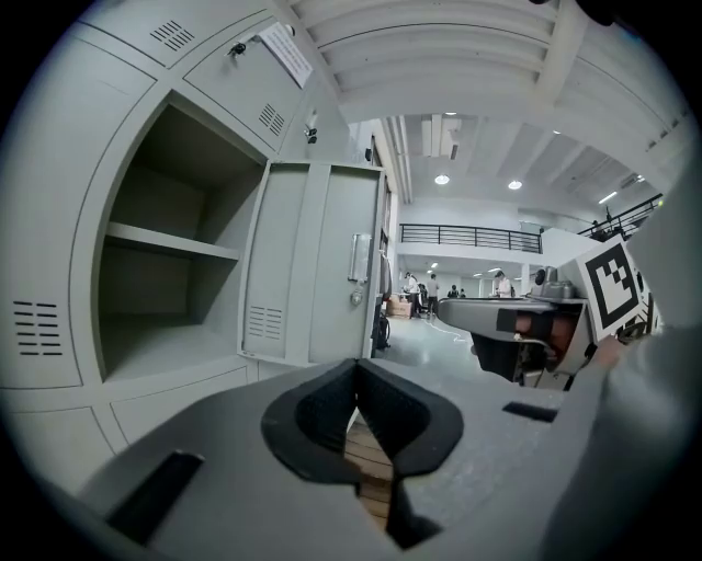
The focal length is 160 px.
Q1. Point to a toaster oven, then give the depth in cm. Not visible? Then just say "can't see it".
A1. can't see it

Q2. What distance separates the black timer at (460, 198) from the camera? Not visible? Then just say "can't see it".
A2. can't see it

